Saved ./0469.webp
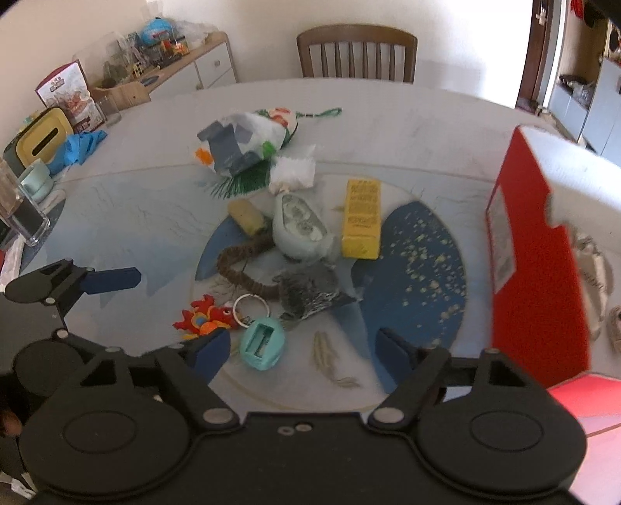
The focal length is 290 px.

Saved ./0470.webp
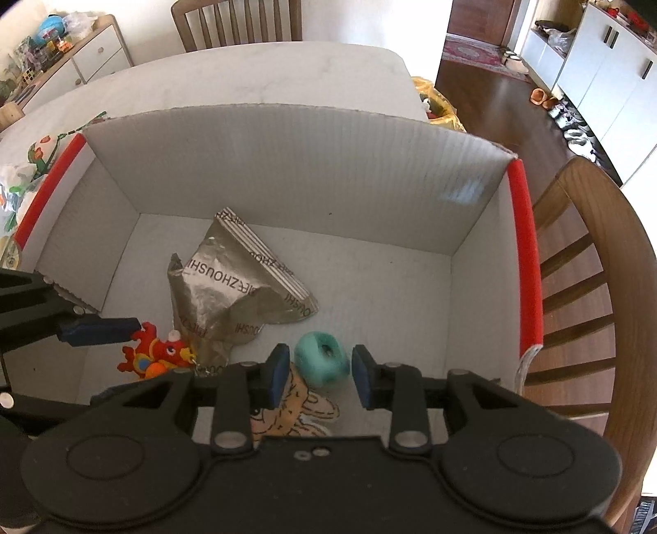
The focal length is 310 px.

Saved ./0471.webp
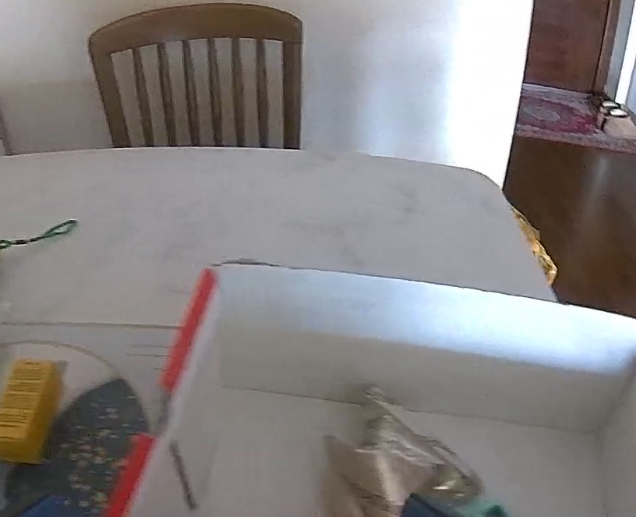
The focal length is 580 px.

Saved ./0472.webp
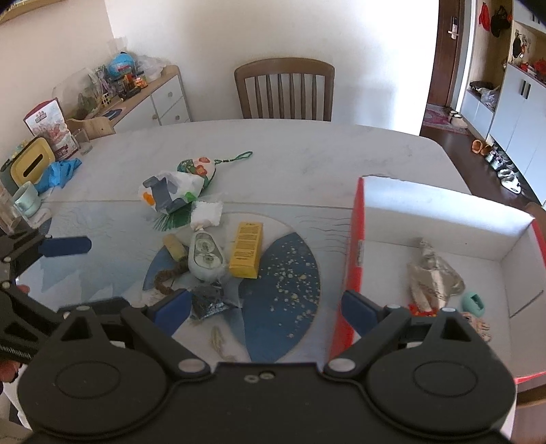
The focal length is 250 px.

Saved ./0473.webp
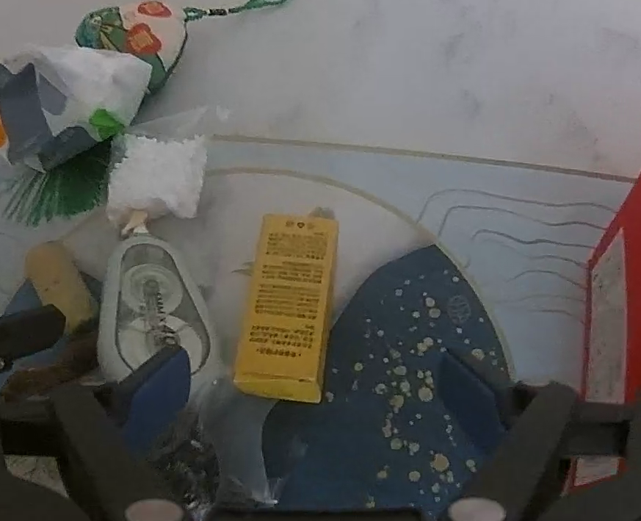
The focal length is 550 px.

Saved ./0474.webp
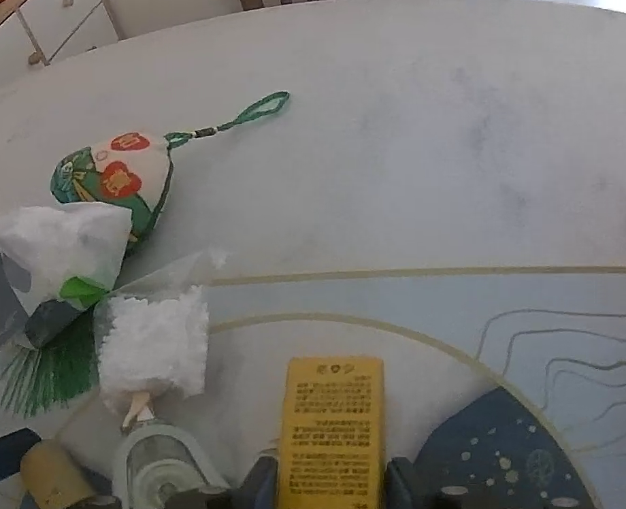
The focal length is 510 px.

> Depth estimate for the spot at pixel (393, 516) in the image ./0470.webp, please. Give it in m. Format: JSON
{"answer_m": 0.037}
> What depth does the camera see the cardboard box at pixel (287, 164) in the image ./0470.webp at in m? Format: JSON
{"answer_m": 0.169}
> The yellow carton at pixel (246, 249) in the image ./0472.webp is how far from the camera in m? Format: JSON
{"answer_m": 0.317}
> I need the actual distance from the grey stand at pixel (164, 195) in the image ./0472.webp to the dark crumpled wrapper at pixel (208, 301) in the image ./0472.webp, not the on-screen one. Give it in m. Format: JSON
{"answer_m": 0.204}
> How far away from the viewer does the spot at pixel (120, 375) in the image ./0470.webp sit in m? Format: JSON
{"answer_m": 0.186}
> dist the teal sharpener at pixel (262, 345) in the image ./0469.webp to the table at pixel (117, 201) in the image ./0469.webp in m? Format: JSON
{"answer_m": 0.326}
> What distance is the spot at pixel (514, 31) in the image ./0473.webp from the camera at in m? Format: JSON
{"answer_m": 0.329}
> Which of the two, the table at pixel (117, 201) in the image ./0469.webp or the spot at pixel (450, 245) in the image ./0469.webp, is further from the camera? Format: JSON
{"answer": "table at pixel (117, 201) in the image ./0469.webp"}
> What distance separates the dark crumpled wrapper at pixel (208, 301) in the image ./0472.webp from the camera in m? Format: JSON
{"answer_m": 0.276}
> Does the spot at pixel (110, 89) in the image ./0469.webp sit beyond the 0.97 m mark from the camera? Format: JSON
{"answer": false}
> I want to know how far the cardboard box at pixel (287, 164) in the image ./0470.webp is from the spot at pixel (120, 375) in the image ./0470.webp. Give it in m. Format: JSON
{"answer_m": 0.194}
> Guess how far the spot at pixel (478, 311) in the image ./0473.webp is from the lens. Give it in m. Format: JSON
{"answer_m": 0.235}
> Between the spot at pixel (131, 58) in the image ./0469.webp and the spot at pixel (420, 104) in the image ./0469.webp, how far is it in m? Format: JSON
{"answer_m": 1.023}
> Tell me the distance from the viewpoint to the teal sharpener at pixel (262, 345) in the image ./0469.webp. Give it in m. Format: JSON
{"answer_m": 0.196}
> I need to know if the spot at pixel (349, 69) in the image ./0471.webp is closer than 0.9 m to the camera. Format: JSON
{"answer": false}
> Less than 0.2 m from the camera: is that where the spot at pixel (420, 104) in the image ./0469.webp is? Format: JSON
{"answer": false}
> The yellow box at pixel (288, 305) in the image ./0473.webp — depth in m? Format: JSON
{"answer_m": 0.206}
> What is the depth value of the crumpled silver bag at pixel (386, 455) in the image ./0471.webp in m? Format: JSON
{"answer_m": 0.309}
